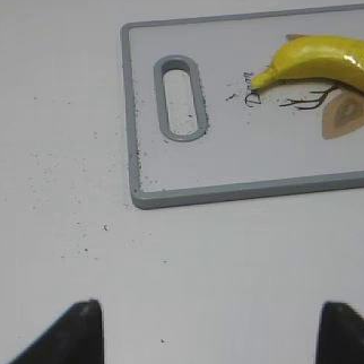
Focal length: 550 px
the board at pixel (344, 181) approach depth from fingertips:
0.297m
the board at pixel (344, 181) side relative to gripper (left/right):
Right
